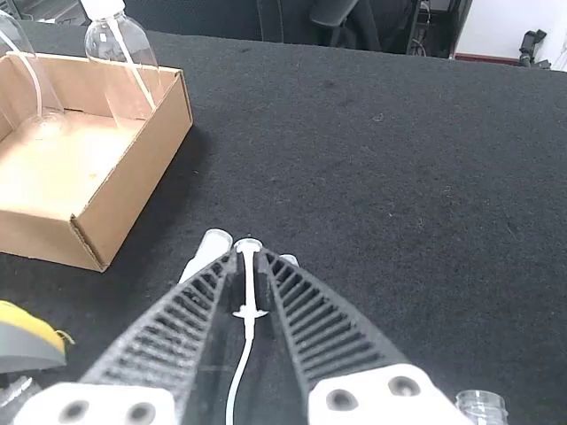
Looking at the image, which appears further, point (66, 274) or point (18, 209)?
point (66, 274)

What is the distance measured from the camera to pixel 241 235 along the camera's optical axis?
0.26m

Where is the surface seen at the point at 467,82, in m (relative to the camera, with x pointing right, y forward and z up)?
(0.169, 0.359, 0.112)

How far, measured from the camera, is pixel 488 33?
152.0 cm

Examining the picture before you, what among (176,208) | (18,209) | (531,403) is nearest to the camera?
(531,403)

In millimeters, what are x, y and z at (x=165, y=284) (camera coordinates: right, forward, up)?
(-66, 237, -45)

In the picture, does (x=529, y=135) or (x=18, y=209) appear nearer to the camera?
(x=18, y=209)

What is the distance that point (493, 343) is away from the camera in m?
0.21

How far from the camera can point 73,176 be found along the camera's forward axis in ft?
0.98

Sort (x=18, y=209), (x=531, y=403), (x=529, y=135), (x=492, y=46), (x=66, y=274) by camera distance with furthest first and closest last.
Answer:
1. (x=492, y=46)
2. (x=529, y=135)
3. (x=66, y=274)
4. (x=18, y=209)
5. (x=531, y=403)

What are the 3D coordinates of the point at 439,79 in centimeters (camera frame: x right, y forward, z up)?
(14.7, 36.5, 11.7)

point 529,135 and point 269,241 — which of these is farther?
point 529,135

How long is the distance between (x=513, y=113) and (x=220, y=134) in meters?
0.24

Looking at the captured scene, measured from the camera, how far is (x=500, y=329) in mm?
211

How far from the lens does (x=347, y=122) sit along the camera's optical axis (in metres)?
0.33

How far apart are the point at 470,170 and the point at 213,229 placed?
0.612 ft

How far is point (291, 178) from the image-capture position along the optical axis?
11.41 inches

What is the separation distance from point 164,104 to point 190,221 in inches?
3.46

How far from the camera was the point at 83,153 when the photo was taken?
0.32 metres

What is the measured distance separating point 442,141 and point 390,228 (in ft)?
0.33

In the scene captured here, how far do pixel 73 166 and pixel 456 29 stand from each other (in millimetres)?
1661

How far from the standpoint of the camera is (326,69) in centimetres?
38.4

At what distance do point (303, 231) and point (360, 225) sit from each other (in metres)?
0.04
